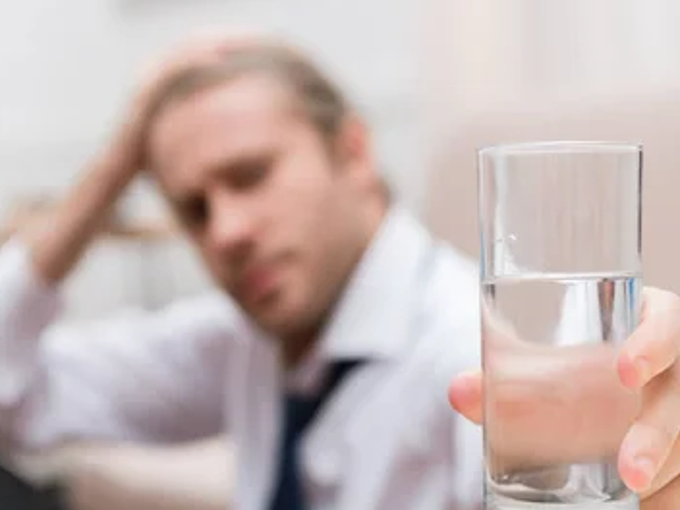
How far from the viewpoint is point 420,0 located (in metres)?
2.81

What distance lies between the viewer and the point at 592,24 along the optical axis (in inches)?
102

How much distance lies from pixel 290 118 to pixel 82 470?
3.63 feet

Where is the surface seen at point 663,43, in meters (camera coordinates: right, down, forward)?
(0.59, -0.39, 2.49)

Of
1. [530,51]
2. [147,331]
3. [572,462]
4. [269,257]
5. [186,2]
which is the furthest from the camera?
[186,2]

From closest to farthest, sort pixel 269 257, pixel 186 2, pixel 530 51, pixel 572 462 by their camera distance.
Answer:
pixel 572 462 → pixel 269 257 → pixel 530 51 → pixel 186 2

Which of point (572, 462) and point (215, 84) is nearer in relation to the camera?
point (572, 462)

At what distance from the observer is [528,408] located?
0.51m

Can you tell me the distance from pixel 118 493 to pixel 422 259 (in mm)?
985

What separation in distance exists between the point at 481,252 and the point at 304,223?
770 mm

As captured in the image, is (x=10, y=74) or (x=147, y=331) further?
(x=10, y=74)

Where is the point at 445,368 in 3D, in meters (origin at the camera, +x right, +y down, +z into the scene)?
(0.09, 0.10, 1.18)

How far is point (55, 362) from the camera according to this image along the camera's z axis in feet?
5.05

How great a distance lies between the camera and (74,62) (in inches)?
142

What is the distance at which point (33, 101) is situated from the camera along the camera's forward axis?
12.1 ft

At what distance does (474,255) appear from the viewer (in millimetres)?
1821

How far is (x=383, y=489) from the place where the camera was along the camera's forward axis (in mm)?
1213

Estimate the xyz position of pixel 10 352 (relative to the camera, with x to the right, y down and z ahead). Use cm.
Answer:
(-36, 11, 147)

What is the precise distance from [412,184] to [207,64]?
5.36 ft

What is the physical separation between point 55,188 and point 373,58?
108cm

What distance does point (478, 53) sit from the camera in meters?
2.75

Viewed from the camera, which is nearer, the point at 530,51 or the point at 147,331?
the point at 147,331

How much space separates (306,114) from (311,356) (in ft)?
0.80
